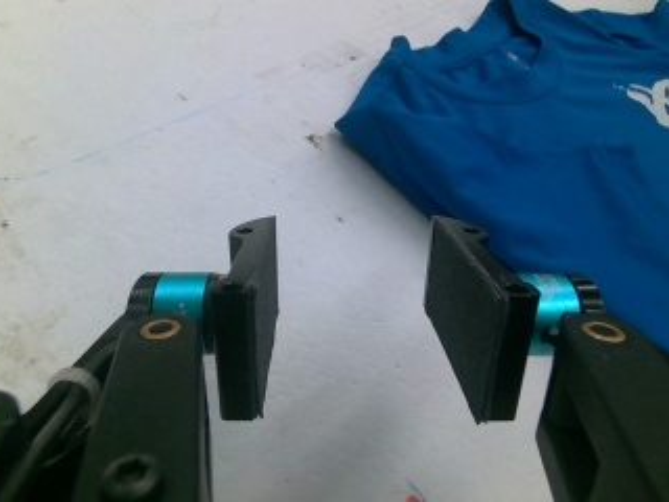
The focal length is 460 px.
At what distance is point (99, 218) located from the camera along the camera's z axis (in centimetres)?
14.1

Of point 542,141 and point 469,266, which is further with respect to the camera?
point 542,141

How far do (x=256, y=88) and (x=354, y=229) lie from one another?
0.09 metres

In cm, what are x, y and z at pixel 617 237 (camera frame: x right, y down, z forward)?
(11.1, -0.5, 18.3)

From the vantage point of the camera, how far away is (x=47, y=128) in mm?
161

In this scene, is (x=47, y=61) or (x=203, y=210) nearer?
(x=203, y=210)

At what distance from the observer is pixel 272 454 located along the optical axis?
0.357ft

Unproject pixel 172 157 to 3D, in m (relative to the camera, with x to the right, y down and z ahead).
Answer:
(-0.060, -0.034, 0.164)

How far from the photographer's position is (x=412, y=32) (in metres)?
0.27

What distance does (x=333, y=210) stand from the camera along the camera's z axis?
0.17 m

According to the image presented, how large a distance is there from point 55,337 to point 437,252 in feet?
0.33

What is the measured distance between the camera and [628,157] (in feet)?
0.73

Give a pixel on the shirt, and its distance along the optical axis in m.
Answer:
(603, 157), 0.217 m

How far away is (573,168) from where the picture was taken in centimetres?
20.7

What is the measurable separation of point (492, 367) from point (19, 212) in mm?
141

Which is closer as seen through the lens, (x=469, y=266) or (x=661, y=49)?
(x=469, y=266)

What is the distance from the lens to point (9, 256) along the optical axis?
0.13 m

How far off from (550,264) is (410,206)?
0.05m
